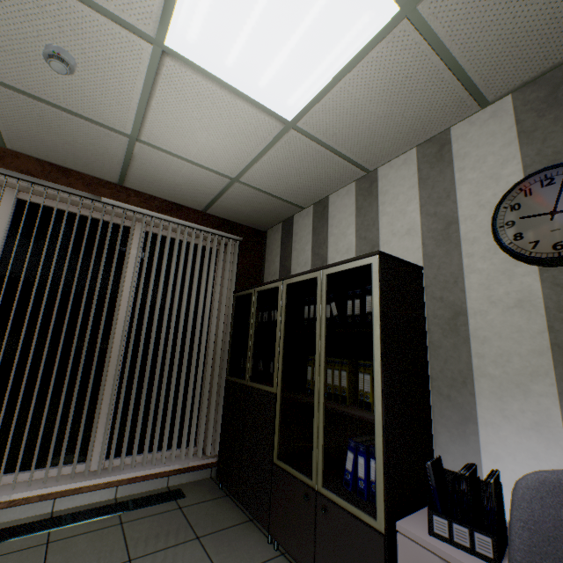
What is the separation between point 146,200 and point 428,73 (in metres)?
3.10

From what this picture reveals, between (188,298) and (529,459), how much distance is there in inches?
137

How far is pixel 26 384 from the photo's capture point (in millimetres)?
2725

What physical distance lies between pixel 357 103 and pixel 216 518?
3674mm

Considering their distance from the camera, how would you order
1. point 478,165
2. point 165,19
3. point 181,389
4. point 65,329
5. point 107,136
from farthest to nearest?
point 181,389 → point 65,329 → point 107,136 → point 478,165 → point 165,19

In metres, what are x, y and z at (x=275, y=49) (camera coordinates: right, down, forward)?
(-0.03, -1.39, 1.69)

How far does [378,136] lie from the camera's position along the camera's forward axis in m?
2.32

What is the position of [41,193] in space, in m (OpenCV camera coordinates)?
(-2.46, -0.91, 2.89)

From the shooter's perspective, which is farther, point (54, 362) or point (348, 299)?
point (54, 362)

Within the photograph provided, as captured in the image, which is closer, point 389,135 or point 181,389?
point 389,135

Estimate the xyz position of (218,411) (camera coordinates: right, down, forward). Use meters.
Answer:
(-0.78, 1.60, 3.48)

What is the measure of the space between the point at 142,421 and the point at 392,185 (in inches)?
144

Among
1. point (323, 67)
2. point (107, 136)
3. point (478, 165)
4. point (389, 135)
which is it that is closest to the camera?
point (323, 67)

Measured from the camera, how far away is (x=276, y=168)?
281 centimetres

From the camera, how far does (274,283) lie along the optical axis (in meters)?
2.87

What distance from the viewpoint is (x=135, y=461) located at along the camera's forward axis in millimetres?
2852

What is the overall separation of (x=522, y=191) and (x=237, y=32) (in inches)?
75.6

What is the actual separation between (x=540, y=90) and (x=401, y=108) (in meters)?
0.80

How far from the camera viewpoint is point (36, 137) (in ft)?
8.42

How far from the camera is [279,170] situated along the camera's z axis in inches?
112

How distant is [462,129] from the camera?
2127 millimetres

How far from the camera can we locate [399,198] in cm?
247

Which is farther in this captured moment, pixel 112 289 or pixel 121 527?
pixel 112 289
